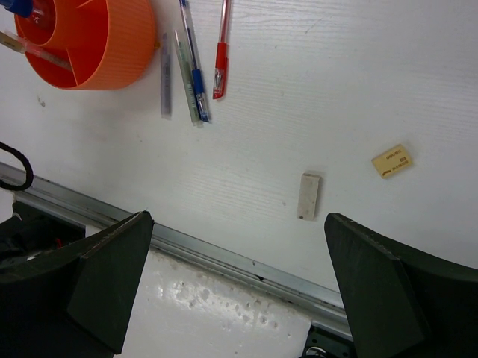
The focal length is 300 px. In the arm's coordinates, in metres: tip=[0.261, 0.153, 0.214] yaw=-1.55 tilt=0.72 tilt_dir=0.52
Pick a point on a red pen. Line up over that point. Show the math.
Red pen: at (221, 56)
Going straight down, the gripper lands at: (310, 155)
Error right in the image ≈ -0.108 m
Error up in the image ≈ 0.113 m
Image right, in the arm's axes = (cos(yaw), sin(yaw)) = (cos(-1.55), sin(-1.55)) = (0.021, -1.000)
Image up, in the arm's axes = (-sin(yaw), cos(yaw)) = (1.000, 0.021)
Move = error right × image right + error up × image up = -0.108 × (0.021, -1.000) + 0.113 × (1.000, 0.021) = (0.111, 0.110) m
New position = tip + move = (0.261, 0.153) + (0.111, 0.110) = (0.372, 0.263) m
Length of the move = √(0.111² + 0.110²) = 0.156 m
Lined up before the move (within 0.02 m)? 0.156 ≥ 0.02, so no
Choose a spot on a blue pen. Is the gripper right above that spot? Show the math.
Blue pen: at (202, 98)
Going straight down, the gripper lands at: (310, 155)
Error right in the image ≈ -0.137 m
Error up in the image ≈ 0.065 m
Image right, in the arm's axes = (cos(yaw), sin(yaw)) = (cos(-1.55), sin(-1.55)) = (0.021, -1.000)
Image up, in the arm's axes = (-sin(yaw), cos(yaw)) = (1.000, 0.021)
Move = error right × image right + error up × image up = -0.137 × (0.021, -1.000) + 0.065 × (1.000, 0.021) = (0.062, 0.138) m
New position = tip + move = (0.261, 0.153) + (0.062, 0.138) = (0.323, 0.291) m
Length of the move = √(0.062² + 0.138²) = 0.151 m
Lined up (within 0.02 m)? 0.151 ≥ 0.02, so no
